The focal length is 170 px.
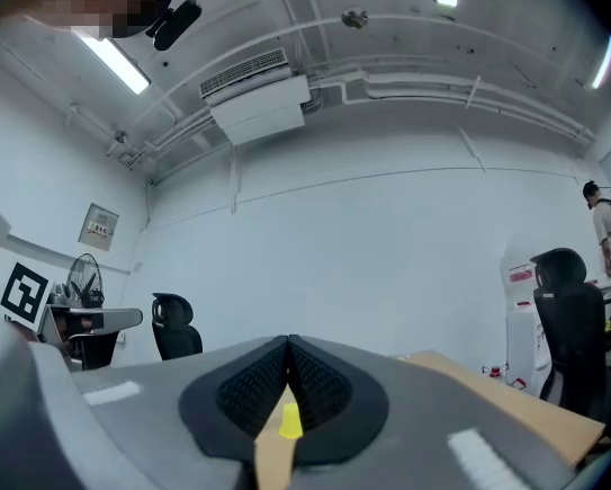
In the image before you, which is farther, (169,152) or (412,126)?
(169,152)

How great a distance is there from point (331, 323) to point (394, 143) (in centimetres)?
182.5

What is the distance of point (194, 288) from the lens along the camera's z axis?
4.728 ft

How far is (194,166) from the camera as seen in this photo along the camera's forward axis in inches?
85.01

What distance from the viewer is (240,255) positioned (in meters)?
1.460

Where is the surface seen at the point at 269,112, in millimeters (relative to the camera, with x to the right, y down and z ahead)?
(-334, -1347, 1443)

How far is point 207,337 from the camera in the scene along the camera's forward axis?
1238 millimetres

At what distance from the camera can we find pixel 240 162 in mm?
1935

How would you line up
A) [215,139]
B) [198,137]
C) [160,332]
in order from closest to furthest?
1. [160,332]
2. [198,137]
3. [215,139]

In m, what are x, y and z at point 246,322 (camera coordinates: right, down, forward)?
(-0.461, 0.625, 1.229)

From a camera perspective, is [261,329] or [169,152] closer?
[261,329]

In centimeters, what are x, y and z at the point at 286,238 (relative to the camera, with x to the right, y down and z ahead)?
(-16.1, -5.8, 142.4)

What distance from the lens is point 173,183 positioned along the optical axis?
2.168 metres

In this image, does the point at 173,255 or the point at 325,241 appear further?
the point at 173,255

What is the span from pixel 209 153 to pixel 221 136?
0.300 meters

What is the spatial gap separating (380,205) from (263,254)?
3.492 feet

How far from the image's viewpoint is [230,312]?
128.5cm

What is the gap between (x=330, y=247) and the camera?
1.317 meters

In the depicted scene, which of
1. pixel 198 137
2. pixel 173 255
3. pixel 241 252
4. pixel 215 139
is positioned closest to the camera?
pixel 241 252

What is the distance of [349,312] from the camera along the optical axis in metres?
1.115

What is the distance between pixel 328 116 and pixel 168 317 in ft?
8.474

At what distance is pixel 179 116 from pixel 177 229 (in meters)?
1.448

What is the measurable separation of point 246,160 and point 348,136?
123.0 centimetres
